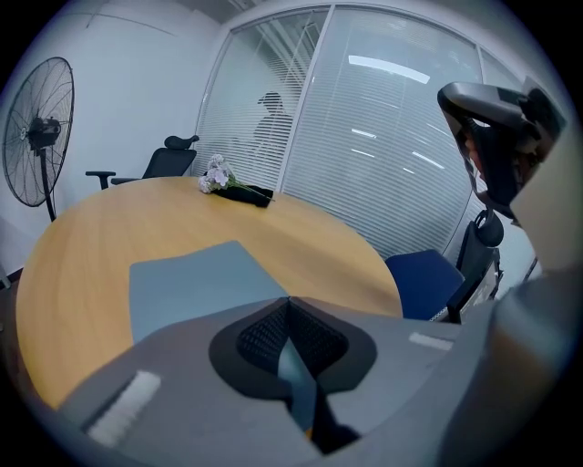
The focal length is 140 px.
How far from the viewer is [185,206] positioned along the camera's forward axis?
0.317 metres

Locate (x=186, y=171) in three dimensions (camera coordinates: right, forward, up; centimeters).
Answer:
(-106.3, 118.7, 62.1)

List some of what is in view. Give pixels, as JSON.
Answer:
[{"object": "notebook", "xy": [196, 287]}]

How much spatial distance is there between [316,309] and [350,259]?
0.269m

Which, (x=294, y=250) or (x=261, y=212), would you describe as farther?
(x=261, y=212)

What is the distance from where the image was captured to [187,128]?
3.240ft

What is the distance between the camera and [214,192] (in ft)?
1.559

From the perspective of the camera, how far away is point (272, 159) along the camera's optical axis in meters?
0.835

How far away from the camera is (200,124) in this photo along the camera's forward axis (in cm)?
102.6

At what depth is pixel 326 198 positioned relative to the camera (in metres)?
0.771

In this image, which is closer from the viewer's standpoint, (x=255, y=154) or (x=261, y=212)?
(x=261, y=212)

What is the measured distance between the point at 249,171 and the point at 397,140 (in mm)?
945

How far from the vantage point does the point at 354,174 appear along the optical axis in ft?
2.204

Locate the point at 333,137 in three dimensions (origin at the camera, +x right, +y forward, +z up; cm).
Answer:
(25.5, 65.7, 52.1)

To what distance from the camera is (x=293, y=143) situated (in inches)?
29.66

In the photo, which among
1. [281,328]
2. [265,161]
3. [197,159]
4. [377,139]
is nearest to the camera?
[281,328]

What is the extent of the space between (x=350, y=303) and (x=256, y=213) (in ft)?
1.095

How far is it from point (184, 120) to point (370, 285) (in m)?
1.805
